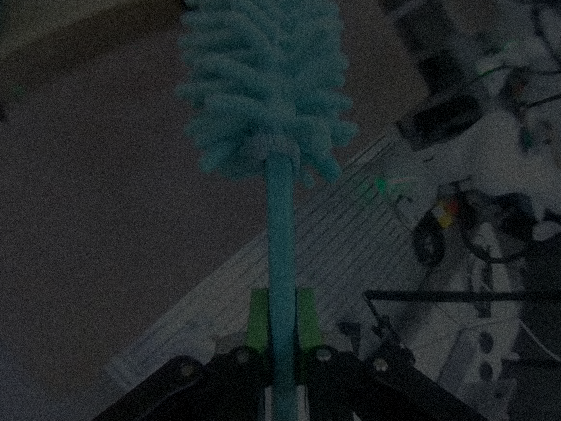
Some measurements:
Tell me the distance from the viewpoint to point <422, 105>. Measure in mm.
The image puts point <422, 105> at a depth of 1975 mm.

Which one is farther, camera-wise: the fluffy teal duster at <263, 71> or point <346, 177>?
Depth comparison of the fluffy teal duster at <263, 71> and point <346, 177>: the farther is point <346, 177>.

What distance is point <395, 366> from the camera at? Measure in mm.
From the viewpoint of this photo, point <395, 366> is 95 mm away.

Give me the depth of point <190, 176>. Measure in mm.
Looking through the camera, point <190, 176> is about 567 mm away.

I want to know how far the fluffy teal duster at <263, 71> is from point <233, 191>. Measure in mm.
The fluffy teal duster at <263, 71> and point <233, 191> sit about 485 mm from each other.

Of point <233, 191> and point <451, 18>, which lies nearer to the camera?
Looking at point <233, 191> and point <451, 18>, what sits nearer the lens is point <233, 191>.

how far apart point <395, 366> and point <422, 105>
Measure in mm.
Taking depth into account, point <395, 366> and point <422, 105> are 2173 mm apart.

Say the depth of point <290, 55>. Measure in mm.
In this image, the depth of point <290, 55> is roughly 129 mm.

